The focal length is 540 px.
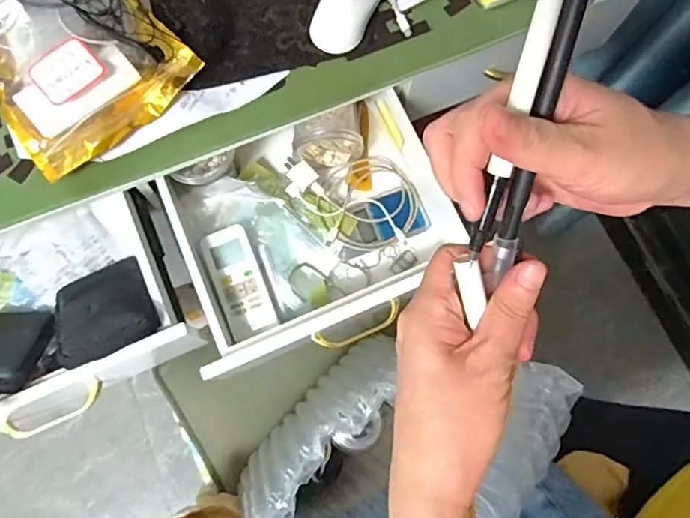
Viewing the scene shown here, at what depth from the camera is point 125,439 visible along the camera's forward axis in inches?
48.80

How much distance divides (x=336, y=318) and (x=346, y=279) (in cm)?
9.9

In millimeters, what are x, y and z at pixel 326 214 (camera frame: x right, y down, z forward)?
(-23, -54, 644)

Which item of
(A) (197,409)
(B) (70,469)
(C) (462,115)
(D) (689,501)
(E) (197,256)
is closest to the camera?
(C) (462,115)

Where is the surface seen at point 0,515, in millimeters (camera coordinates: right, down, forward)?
(-738, 546, 1180)

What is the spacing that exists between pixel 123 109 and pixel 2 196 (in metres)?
0.149

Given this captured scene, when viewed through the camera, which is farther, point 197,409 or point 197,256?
point 197,409

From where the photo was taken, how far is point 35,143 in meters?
0.535

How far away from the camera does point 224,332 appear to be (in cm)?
58.8

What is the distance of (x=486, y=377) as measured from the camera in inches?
9.31

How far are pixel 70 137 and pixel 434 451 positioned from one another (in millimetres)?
485

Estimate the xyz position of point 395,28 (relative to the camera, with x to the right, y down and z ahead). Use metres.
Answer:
(0.059, -0.268, 0.610)

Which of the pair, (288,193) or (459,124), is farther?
(288,193)

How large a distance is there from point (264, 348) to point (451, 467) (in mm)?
342

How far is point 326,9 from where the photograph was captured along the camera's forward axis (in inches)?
23.21

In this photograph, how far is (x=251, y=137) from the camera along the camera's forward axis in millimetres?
586

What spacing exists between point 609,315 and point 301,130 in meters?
1.081

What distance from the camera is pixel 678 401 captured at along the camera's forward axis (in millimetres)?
1305

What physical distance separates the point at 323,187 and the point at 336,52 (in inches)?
6.53

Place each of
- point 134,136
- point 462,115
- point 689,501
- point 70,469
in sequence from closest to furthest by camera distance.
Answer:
point 462,115, point 689,501, point 134,136, point 70,469

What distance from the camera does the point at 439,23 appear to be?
0.611 m

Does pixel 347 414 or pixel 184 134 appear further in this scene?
pixel 184 134

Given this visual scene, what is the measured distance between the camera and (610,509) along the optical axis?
19.55 inches
